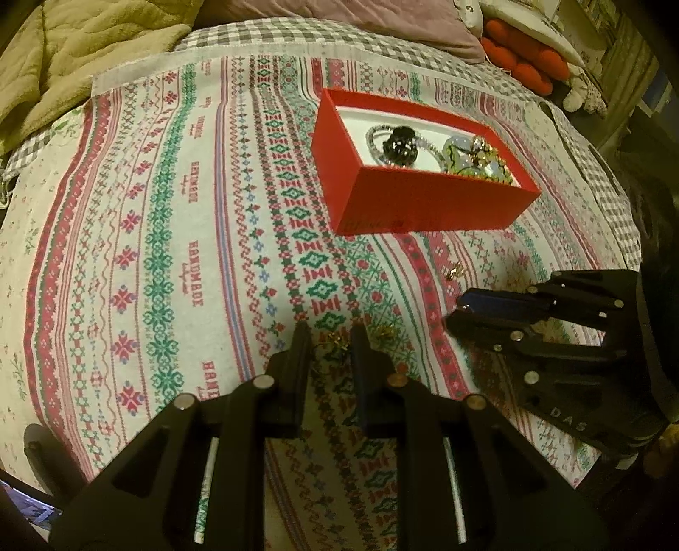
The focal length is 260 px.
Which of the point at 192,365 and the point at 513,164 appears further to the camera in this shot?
the point at 513,164

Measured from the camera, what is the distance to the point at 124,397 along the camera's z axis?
0.094 m

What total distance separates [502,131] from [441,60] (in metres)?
0.200

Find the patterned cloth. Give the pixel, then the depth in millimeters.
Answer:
(169, 237), 139 millimeters

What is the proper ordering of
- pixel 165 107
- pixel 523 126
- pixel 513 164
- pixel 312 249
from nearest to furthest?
pixel 312 249
pixel 513 164
pixel 165 107
pixel 523 126

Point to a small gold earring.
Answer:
[335,339]

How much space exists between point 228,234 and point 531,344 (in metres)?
0.175

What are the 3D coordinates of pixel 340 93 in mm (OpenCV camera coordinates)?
(9, -126, 159)

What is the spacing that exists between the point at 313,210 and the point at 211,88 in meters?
0.220

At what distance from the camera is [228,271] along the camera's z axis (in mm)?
137

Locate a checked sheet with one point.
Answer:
(292, 38)

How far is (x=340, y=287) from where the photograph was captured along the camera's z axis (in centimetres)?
14.5

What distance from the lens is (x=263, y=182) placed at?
16.8 cm

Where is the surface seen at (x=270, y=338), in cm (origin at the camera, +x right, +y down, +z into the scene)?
(-3.0, 3.6, 12.7)

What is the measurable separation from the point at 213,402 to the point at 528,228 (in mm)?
301

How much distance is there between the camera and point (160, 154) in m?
0.168

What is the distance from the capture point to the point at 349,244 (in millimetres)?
163

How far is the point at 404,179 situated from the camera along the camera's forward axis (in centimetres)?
12.7

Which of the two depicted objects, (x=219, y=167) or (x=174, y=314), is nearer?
(x=174, y=314)

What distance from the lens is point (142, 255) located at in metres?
0.130

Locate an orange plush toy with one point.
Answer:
(517, 63)

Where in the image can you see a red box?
(424, 208)

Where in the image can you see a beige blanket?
(76, 51)
